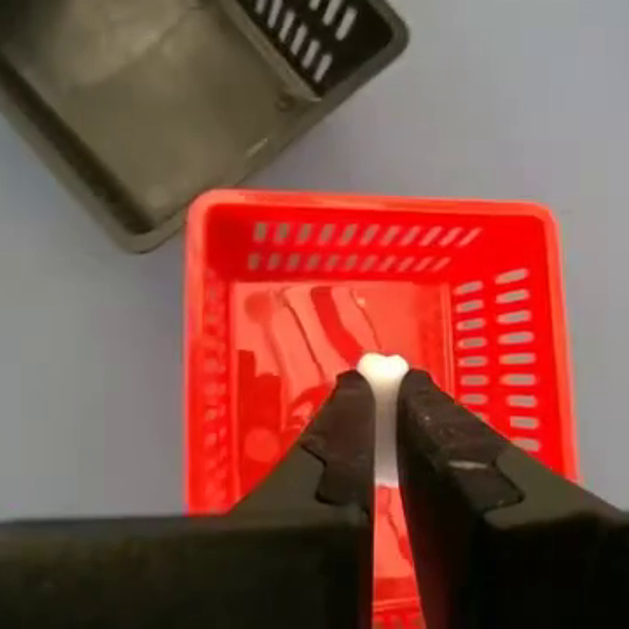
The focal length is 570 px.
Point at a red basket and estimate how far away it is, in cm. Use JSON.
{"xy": [331, 276], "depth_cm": 21.5}
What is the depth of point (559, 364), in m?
0.175
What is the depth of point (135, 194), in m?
0.208
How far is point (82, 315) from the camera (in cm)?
20.1
